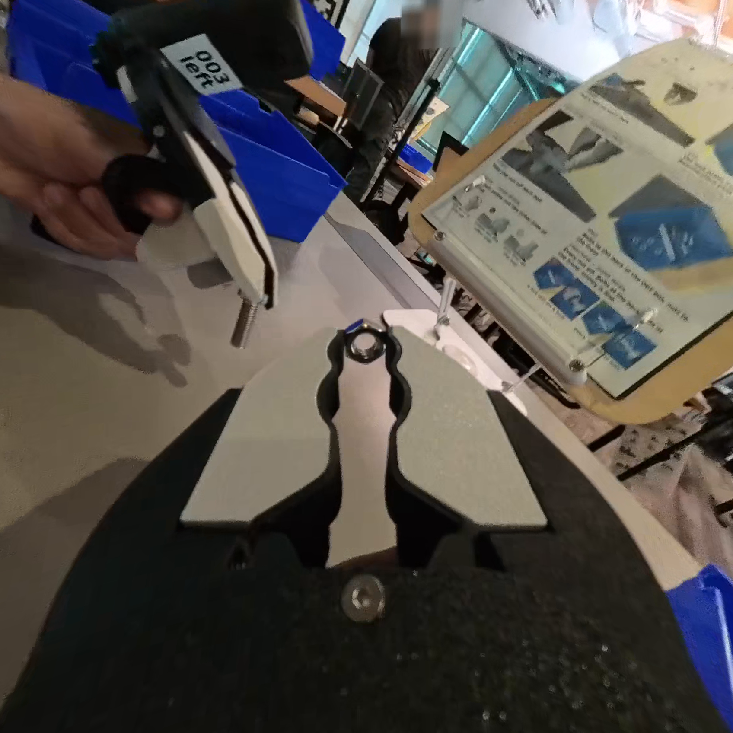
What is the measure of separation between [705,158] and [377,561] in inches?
19.10

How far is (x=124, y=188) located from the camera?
0.566ft

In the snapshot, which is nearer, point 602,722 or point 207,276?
point 602,722

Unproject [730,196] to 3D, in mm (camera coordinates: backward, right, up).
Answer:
(-327, 346, 163)

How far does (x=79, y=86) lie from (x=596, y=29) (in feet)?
19.933

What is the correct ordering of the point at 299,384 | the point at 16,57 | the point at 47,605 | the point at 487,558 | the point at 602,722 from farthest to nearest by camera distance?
the point at 16,57 → the point at 47,605 → the point at 299,384 → the point at 487,558 → the point at 602,722

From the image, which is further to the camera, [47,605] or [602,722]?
[47,605]

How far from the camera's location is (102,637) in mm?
49

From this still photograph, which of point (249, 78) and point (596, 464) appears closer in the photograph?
point (249, 78)

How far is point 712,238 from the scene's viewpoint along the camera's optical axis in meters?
0.322

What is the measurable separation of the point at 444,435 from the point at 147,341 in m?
0.237

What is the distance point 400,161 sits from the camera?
2.741 metres

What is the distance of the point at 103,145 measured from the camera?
0.593ft

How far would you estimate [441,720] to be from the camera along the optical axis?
40mm

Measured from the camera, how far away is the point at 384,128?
7.711ft

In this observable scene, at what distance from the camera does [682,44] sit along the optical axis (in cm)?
41.7

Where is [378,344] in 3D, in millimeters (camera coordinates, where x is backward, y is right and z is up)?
(-137, 5, 9)

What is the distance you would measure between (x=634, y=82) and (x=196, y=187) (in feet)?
1.652

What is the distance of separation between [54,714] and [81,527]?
0.152 m

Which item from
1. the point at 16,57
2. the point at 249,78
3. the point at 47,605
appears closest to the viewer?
the point at 47,605

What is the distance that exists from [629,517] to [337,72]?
3349 millimetres

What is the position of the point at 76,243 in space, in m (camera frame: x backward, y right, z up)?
(-0.211, -0.179, 0.076)

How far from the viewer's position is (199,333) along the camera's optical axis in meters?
0.272
